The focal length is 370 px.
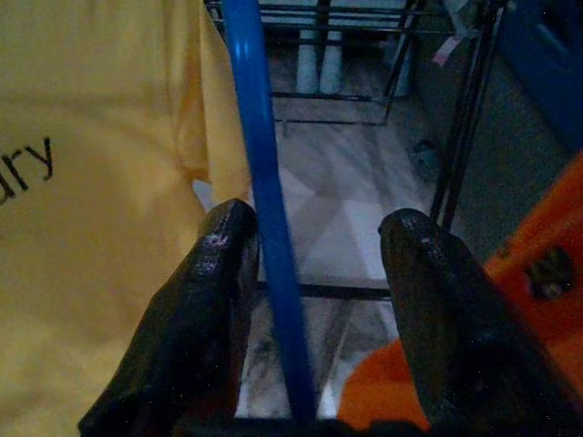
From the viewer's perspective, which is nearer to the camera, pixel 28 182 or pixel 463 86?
pixel 28 182

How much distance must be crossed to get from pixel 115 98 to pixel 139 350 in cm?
22.7

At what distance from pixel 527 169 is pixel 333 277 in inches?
17.86

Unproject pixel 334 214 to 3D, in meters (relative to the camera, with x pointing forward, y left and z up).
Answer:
(0.986, -0.113, 0.000)

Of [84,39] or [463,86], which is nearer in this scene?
[84,39]

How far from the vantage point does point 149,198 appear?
285 millimetres

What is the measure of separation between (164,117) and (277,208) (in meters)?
0.214

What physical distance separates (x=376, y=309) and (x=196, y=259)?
0.828 metres

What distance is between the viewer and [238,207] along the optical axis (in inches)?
3.54

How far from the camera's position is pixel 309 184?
3.433 ft

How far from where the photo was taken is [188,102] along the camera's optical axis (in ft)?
0.888

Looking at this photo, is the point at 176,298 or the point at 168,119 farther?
the point at 168,119

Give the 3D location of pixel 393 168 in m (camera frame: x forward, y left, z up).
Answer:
(1.094, -0.299, 0.136)

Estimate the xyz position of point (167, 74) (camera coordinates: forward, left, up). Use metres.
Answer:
(0.252, 0.086, 0.097)

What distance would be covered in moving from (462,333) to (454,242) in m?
0.022

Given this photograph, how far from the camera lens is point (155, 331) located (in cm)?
6.0

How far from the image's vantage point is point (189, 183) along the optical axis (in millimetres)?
303

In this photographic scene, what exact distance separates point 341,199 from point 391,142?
297 millimetres

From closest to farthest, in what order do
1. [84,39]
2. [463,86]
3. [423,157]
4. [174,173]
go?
[84,39] → [174,173] → [463,86] → [423,157]

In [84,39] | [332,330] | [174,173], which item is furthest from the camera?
[332,330]

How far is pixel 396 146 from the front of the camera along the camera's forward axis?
1152 mm

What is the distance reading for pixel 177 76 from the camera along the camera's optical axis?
0.840 ft

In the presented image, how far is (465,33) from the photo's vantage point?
566 millimetres
